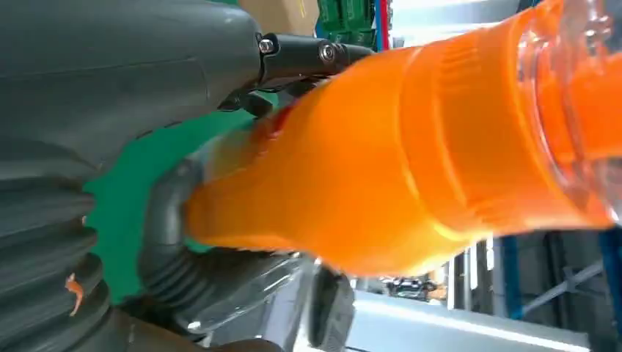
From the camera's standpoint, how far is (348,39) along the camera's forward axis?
3193mm

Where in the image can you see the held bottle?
(411, 154)
